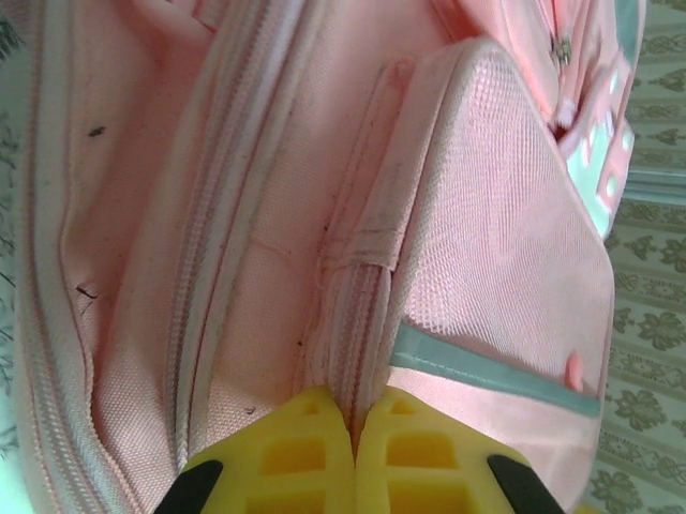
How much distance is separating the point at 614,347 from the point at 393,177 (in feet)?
2.69

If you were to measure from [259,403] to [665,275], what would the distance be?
862 millimetres

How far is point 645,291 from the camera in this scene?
2.430ft

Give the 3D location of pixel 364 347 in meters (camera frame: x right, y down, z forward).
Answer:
(0.004, 0.018, 0.082)

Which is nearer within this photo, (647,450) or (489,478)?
(489,478)

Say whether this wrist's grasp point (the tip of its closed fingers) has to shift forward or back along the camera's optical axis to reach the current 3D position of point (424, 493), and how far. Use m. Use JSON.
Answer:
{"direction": "back", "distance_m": 0.035}

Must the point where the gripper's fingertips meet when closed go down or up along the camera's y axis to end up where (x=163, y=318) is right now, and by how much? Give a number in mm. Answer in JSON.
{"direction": "up", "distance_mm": 22}

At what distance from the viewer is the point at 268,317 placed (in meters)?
0.10

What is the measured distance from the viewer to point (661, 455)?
0.66 metres

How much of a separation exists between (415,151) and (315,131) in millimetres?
25

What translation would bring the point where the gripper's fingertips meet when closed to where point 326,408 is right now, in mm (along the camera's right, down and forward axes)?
(-6, -5, -14)

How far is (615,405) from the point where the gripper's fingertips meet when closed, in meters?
0.80

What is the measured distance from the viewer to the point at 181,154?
3.41 inches

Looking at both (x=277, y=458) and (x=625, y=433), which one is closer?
(x=277, y=458)

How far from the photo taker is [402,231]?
0.09 metres

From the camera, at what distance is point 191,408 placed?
0.299ft

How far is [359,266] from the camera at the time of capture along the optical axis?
86mm

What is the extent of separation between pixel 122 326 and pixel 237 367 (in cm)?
2.6

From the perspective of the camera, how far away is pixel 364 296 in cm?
8.4

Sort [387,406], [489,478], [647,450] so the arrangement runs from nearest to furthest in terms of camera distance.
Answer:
1. [489,478]
2. [387,406]
3. [647,450]

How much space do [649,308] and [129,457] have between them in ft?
2.84

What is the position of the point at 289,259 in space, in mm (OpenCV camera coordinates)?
(-13, 0, 100)

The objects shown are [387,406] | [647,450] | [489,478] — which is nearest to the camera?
[489,478]

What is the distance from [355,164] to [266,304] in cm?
4.1

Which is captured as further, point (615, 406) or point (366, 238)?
point (615, 406)

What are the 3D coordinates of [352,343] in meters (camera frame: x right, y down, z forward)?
(0.001, 0.017, 0.083)

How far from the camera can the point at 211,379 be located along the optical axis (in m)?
0.09
